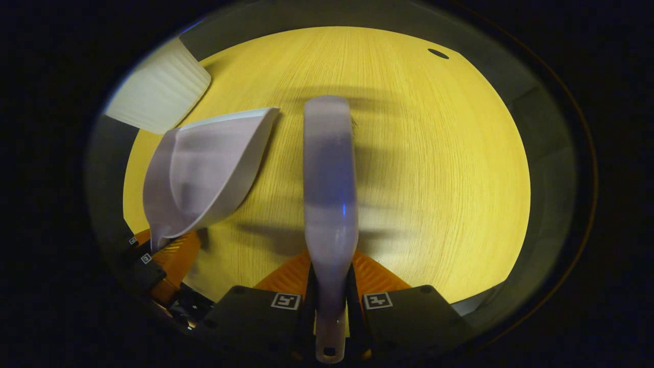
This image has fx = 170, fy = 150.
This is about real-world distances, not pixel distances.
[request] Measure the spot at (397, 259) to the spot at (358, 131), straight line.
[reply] Roughly 15.6 centimetres in a straight line.
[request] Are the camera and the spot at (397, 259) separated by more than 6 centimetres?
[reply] yes
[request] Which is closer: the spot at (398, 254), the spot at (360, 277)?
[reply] Looks like the spot at (360, 277).
